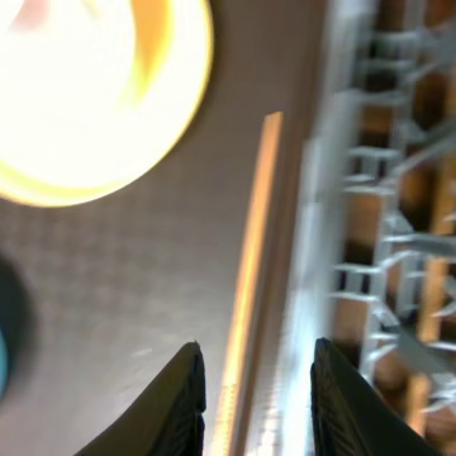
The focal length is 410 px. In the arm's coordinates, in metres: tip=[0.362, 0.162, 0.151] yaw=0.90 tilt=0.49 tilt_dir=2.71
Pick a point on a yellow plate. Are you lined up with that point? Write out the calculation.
Yellow plate: at (172, 20)
Where the gripper would land: (283, 296)
Gap right in the image ≈ -0.067 m
Gap up in the image ≈ 0.170 m
Image right, in the arm's axes = (cos(yaw), sin(yaw)) = (cos(0.90), sin(0.90)) = (0.622, 0.783)
Image up, in the arm's axes = (-sin(yaw), cos(yaw)) = (-0.783, 0.622)
Move = gap right × image right + gap up × image up = -0.067 × (0.622, 0.783) + 0.170 × (-0.783, 0.622) = (-0.175, 0.053) m
New position = tip + move = (0.362, 0.162) + (-0.175, 0.053) = (0.187, 0.215) m
Length of the move = √((-0.175)² + 0.053²) = 0.183 m
Lined up (within 0.02 m)? 0.183 ≥ 0.02, so no
